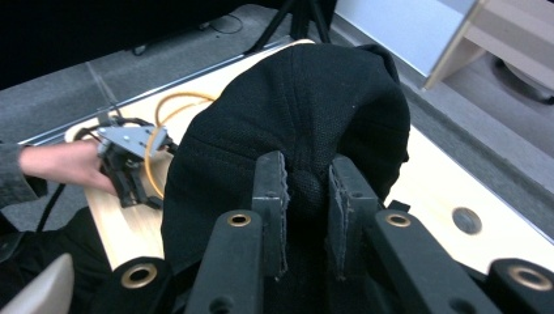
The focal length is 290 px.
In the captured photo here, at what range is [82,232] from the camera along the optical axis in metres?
0.502

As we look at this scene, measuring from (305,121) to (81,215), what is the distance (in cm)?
58.1

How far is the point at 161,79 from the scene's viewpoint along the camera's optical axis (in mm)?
1492

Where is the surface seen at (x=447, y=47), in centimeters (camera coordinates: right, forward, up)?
(83.6, 137.8, 53.2)

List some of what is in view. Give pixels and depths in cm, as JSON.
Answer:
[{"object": "black cap", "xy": [307, 124], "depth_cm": 11.4}]

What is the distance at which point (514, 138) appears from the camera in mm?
1423

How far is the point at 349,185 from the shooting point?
0.084m

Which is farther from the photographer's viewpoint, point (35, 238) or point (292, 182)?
point (35, 238)

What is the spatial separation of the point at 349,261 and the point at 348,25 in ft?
6.440

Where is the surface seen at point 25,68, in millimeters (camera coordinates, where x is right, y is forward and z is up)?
(-1147, 1289, 402)

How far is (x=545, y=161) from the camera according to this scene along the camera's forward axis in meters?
1.354

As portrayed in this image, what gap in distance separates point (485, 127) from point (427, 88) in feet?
1.155

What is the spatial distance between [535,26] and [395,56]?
626 mm

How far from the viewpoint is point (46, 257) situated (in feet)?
1.598

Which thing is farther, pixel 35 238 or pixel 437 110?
pixel 437 110

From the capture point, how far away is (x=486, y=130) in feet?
4.725

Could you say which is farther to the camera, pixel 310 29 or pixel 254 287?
pixel 310 29

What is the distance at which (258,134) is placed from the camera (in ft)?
0.393
